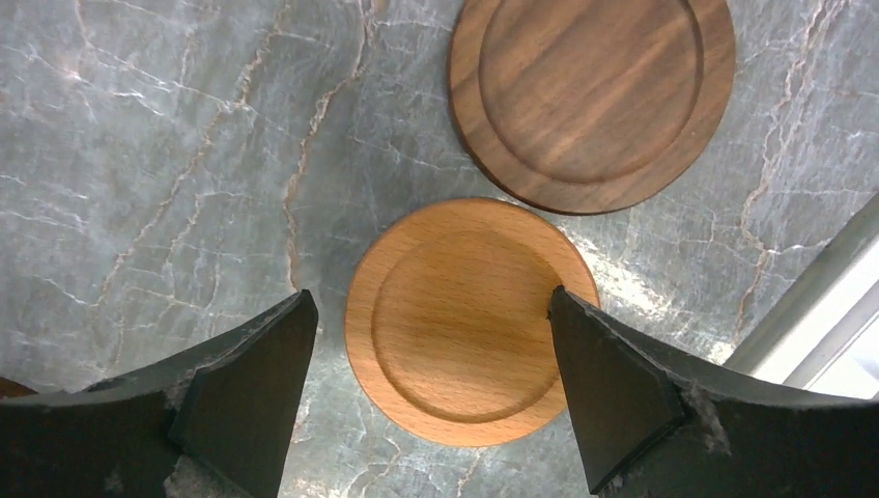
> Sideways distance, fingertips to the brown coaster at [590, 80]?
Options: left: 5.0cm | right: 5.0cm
right: 5.0cm
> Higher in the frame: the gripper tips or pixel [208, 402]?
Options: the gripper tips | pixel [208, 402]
the gripper tips
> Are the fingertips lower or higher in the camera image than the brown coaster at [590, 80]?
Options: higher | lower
lower
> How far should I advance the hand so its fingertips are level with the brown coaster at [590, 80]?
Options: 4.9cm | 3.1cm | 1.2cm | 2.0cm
4.9cm
